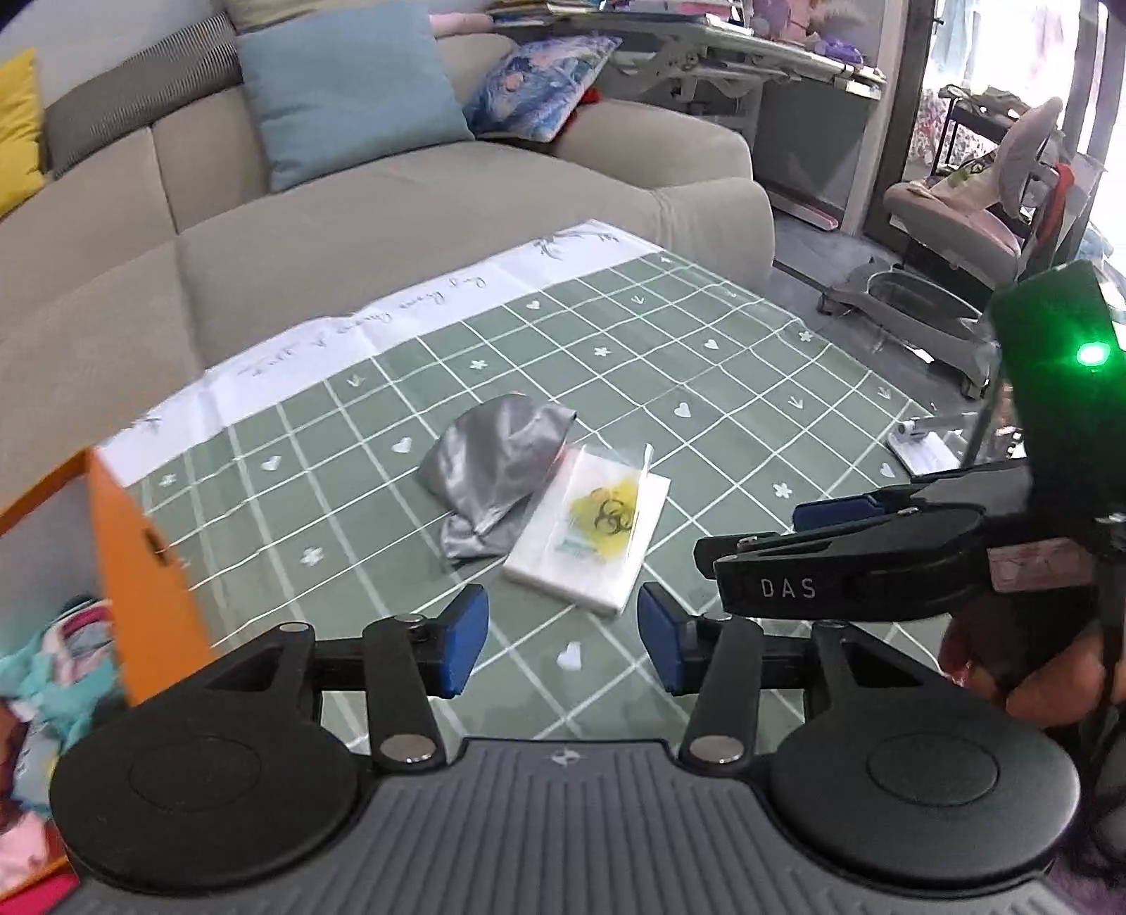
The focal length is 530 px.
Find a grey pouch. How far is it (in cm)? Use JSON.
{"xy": [494, 455], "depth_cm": 30.3}
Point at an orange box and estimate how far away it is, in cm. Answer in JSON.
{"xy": [119, 547], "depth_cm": 17.8}
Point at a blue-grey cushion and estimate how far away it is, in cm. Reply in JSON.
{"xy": [342, 87], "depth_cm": 74.6}
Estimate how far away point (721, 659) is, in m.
0.081
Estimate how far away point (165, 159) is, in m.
0.677
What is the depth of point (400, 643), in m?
0.086
